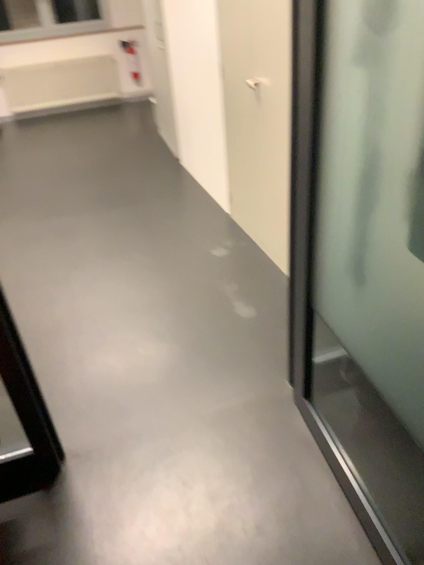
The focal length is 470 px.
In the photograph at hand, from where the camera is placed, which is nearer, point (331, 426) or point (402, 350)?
point (402, 350)

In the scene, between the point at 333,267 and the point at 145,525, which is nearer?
the point at 333,267

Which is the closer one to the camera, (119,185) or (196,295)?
(196,295)

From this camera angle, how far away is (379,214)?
1.04 metres

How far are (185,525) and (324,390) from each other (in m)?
0.75

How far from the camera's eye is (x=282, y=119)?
2285 millimetres

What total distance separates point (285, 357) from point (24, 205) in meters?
2.87

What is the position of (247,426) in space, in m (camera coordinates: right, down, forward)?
(0.14, 0.56, 1.78)

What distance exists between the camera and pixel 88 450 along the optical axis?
1.75 meters

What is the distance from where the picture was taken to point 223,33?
288 cm

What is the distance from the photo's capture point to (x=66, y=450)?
5.74 ft

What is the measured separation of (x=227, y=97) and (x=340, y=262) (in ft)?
6.94

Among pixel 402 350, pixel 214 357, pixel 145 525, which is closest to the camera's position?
pixel 402 350

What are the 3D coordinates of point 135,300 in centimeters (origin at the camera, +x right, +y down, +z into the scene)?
(-42, 13, 259)

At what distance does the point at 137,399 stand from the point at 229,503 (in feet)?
1.98

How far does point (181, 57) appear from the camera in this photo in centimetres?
395

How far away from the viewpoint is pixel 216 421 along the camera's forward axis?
71.3 inches

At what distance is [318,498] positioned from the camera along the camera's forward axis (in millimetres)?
1504

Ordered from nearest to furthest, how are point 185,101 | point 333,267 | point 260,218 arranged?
point 333,267
point 260,218
point 185,101

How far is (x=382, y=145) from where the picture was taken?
1.00 metres

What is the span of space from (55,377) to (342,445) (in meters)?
1.25

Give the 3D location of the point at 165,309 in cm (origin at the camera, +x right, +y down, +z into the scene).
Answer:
(-24, 17, 249)

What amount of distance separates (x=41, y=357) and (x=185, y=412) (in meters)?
0.82
